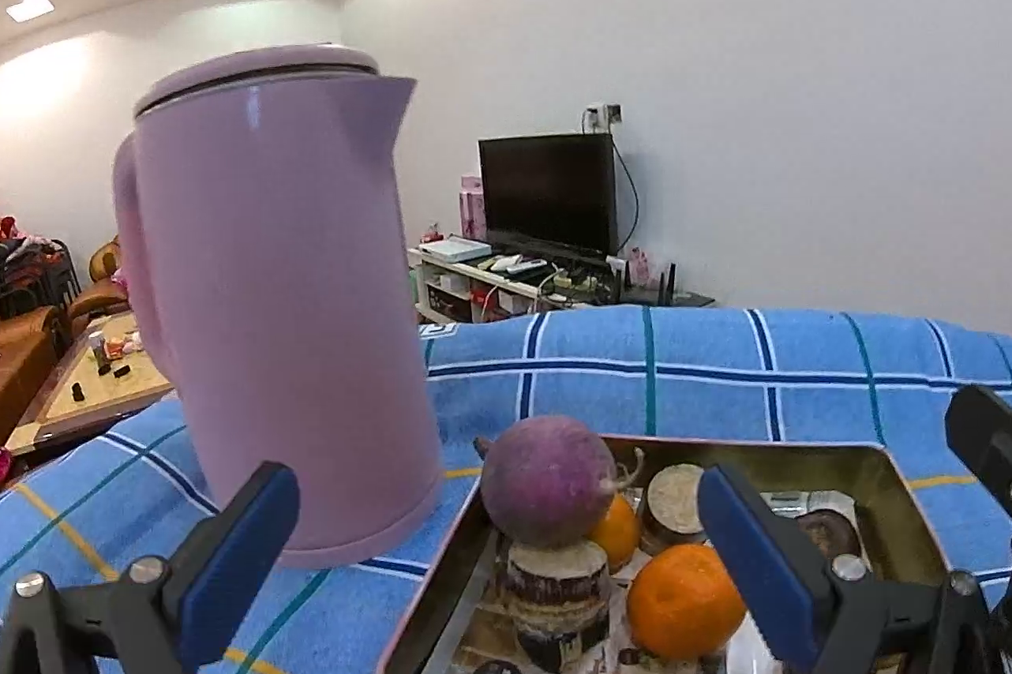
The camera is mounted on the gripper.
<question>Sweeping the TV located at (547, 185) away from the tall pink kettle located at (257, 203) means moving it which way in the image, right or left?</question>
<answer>right</answer>
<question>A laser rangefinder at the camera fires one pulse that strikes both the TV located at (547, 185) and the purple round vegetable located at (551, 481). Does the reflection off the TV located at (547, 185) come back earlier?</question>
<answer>no</answer>
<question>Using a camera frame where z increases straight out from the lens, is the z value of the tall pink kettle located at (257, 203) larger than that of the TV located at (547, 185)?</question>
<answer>no</answer>
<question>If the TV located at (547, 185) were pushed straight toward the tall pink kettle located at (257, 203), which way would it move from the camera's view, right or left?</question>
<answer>left</answer>
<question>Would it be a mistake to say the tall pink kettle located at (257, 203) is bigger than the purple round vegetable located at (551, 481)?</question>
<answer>no</answer>
